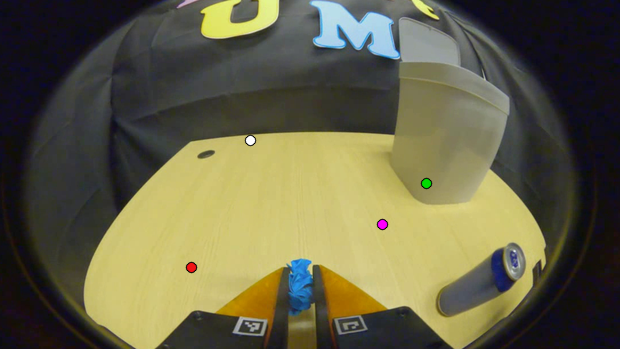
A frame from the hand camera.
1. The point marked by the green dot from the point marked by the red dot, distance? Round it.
17 in.
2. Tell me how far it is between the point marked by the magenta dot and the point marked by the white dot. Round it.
21 in.
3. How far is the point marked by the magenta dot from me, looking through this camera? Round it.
11 in.
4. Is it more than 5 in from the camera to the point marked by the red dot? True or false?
True.
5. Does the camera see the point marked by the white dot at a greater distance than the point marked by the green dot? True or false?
True.
